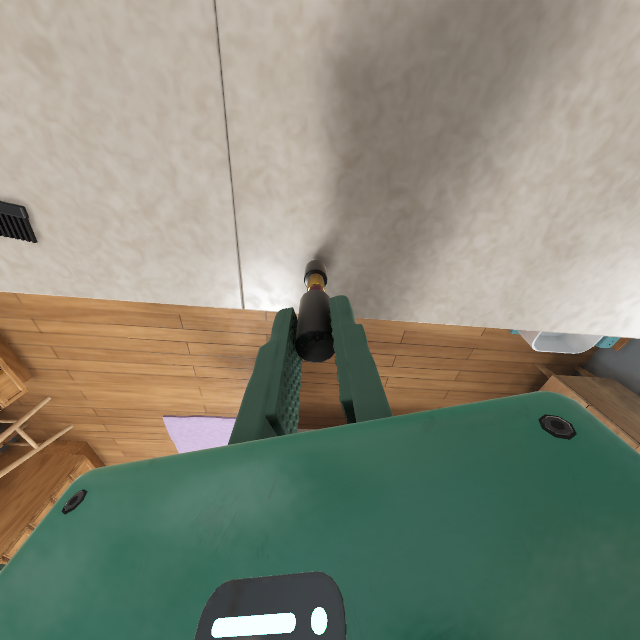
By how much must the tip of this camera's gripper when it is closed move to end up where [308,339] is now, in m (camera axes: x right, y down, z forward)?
(-0.003, 0.018, -0.039)

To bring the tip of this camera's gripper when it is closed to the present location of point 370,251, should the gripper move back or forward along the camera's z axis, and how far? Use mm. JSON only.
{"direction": "forward", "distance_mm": 67}

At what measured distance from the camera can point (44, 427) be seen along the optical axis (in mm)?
1635

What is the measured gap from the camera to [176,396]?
1488mm

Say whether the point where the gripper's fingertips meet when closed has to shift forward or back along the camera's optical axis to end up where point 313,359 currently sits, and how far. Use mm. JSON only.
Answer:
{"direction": "back", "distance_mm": 32}

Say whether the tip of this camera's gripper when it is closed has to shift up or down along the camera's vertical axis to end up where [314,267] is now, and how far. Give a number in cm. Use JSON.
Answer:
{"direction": "up", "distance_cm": 3.7}

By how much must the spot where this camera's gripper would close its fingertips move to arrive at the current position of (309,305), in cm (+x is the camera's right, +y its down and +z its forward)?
(-0.3, 0.1, -2.1)

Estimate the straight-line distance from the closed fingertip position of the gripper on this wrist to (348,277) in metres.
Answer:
0.093

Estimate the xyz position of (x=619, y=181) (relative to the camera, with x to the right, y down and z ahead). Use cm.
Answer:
(24.8, -11.5, 18.6)

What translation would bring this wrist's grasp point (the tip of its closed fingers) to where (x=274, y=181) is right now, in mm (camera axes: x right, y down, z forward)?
(-34, -103, 36)

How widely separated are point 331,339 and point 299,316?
0.027 metres

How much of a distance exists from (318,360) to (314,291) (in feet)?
0.153

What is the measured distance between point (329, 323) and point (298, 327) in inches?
0.63

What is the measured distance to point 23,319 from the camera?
1158mm

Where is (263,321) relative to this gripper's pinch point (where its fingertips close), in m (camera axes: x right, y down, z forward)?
(-0.297, 0.017, 1.047)

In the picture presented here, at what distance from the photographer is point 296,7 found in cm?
13.5

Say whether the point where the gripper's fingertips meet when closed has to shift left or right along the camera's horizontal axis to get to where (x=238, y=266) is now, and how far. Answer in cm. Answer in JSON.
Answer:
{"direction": "left", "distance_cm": 7.6}

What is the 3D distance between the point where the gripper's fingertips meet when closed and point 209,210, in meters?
0.133

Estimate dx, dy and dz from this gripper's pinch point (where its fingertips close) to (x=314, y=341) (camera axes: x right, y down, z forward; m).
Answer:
(0.000, 0.019, -0.038)

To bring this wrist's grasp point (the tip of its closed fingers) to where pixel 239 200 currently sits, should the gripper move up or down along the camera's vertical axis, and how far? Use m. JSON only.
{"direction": "up", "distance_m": 0.091}
